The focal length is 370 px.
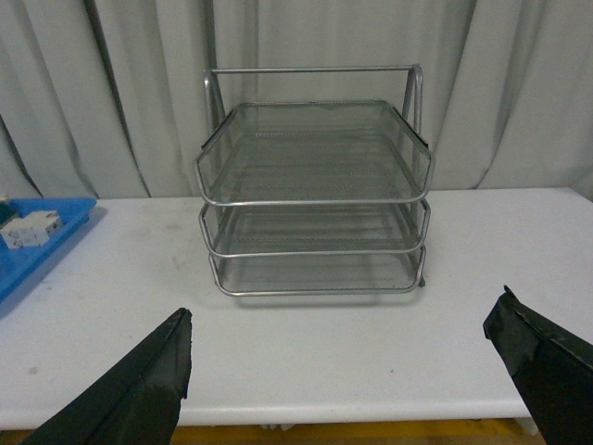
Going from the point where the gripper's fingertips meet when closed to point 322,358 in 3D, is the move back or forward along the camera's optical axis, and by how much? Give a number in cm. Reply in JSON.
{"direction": "forward", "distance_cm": 31.8}

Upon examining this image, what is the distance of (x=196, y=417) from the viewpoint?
361 mm

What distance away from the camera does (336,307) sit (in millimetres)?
489

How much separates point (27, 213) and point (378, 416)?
2.297 ft

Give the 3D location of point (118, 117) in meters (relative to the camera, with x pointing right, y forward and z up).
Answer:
(-0.327, 0.670, 0.201)

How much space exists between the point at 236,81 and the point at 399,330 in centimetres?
47.8

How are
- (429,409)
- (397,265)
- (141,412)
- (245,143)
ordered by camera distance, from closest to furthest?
(141,412) < (429,409) < (397,265) < (245,143)

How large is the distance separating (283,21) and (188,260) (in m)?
0.41

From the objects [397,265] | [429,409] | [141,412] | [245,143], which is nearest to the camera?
[141,412]

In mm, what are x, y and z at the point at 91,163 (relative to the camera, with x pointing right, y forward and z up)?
(-404, 720, 125)

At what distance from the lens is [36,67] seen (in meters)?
0.61

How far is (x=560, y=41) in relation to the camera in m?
0.58

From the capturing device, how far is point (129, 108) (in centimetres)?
64.6

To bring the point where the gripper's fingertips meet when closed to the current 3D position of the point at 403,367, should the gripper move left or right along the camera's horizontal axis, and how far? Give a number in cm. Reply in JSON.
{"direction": "right", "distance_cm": 10.9}

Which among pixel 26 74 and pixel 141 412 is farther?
pixel 26 74

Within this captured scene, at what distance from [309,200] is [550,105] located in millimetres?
542

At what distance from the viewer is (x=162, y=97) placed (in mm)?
647

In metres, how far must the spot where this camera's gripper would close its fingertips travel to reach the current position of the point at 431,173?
0.33

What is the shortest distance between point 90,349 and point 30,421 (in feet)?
0.30

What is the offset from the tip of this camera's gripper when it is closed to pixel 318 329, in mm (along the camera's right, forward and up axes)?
(19, 355, -104)

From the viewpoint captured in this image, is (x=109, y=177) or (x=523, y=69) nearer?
(x=523, y=69)

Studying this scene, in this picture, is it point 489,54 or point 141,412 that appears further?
point 489,54

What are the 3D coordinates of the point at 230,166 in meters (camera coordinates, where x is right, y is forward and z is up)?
(-0.101, 0.560, 0.092)

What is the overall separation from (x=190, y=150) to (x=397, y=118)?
37.7cm

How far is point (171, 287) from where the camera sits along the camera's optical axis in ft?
1.74

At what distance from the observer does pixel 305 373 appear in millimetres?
402

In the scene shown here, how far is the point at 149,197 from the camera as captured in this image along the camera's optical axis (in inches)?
30.38
